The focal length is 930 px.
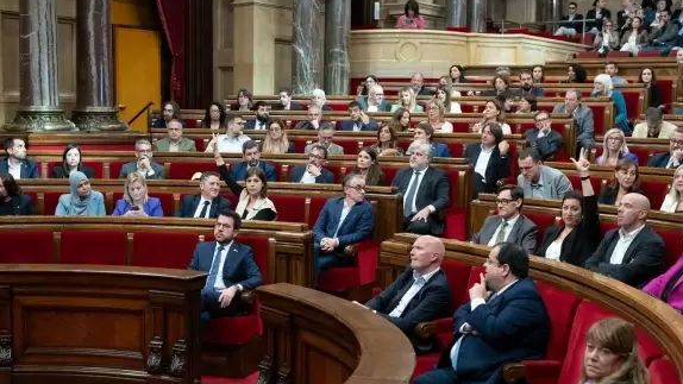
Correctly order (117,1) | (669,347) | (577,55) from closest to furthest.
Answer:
(669,347) → (117,1) → (577,55)

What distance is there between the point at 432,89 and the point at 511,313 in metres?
7.71

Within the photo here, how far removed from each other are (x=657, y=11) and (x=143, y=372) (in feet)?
37.7

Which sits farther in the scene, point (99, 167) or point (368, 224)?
point (99, 167)

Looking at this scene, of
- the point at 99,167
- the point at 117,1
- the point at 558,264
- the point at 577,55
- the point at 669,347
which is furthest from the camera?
the point at 577,55

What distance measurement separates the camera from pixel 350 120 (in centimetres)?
890

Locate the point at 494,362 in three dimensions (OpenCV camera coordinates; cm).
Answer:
(52, 58, 318)

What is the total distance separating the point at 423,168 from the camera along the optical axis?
600 centimetres

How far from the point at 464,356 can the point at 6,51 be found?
762 cm

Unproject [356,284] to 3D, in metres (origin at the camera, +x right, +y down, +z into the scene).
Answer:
(0.09, 0.54, 5.41)

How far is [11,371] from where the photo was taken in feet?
13.4

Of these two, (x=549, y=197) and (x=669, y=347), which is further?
(x=549, y=197)

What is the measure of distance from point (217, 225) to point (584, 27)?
41.8 feet

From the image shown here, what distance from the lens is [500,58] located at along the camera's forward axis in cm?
1353

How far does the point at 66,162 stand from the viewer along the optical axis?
6.40 metres

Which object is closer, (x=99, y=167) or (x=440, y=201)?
(x=440, y=201)

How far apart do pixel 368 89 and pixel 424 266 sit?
6.61 meters

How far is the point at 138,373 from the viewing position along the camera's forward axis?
407cm

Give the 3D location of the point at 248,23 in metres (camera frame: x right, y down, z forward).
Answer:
(-1.23, -2.22, 12.14)

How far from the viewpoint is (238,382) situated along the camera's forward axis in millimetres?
4409

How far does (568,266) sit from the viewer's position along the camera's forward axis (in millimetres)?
3414

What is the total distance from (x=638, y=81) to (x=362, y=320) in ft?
28.5

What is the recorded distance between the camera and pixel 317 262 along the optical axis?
5.31 metres
